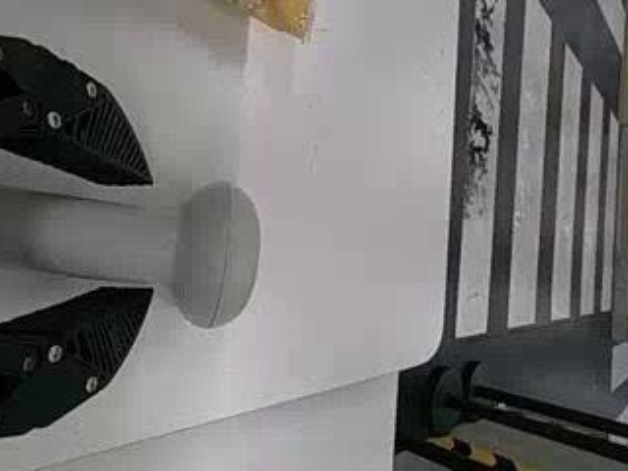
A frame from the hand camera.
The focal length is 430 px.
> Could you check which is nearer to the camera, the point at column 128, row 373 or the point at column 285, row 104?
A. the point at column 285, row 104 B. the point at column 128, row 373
B.
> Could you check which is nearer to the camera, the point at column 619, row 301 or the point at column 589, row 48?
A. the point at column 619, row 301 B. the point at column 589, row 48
B.
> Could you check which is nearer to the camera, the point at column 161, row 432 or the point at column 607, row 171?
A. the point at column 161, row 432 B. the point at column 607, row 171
A.
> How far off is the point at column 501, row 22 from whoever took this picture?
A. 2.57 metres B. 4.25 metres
A.
